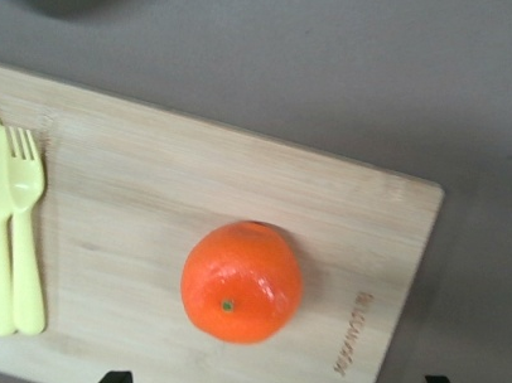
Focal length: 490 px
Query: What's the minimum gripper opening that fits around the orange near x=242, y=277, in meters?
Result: 0.074 meters
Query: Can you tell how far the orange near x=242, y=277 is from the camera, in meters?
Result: 0.285 meters
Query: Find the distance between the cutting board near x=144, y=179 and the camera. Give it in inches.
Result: 12.9 inches
